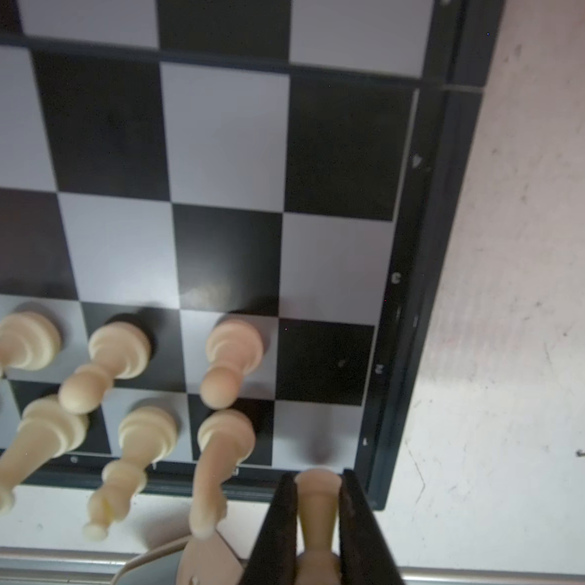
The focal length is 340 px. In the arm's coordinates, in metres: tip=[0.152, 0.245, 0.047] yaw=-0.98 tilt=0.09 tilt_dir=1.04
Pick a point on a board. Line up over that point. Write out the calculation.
Board: pixel (91, 177)
Spot straight below the gripper: (312, 489)
Error right in the picture ≈ -0.054 m
Error up in the picture ≈ 0.077 m
Picture right, in the arm's axes = (cos(yaw), sin(yaw)) = (cos(-0.98), sin(-0.98)) = (0.557, -0.830)
Picture up, in the arm's axes = (-sin(yaw), cos(yaw)) = (0.830, 0.557)
Move = error right × picture right + error up × picture up = -0.054 × (0.557, -0.830) + 0.077 × (0.830, 0.557) = (0.034, 0.088) m
Target = tip + move = (0.152, 0.245) + (0.034, 0.088) = (0.186, 0.333) m
Distance to move = √(0.034² + 0.088²) = 0.094 m
Lined up before the move (within 0.02 m)? 0.094 ≥ 0.02, so no
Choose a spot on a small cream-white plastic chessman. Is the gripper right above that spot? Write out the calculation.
Small cream-white plastic chessman: pixel (148, 427)
Spot straight below the gripper: (312, 489)
Error right in the picture ≈ -0.050 m
Error up in the picture ≈ 0.011 m
Picture right, in the arm's axes = (cos(yaw), sin(yaw)) = (cos(-0.98), sin(-0.98)) = (0.557, -0.830)
Picture up, in the arm's axes = (-sin(yaw), cos(yaw)) = (0.830, 0.557)
Move = error right × picture right + error up × picture up = -0.050 × (0.557, -0.830) + 0.011 × (0.830, 0.557) = (-0.019, 0.048) m
Target = tip + move = (0.152, 0.245) + (-0.019, 0.048) = (0.133, 0.293) m
Distance to move = √((-0.019)² + 0.048²) = 0.052 m
Lined up (within 0.02 m)? 0.052 ≥ 0.02, so no
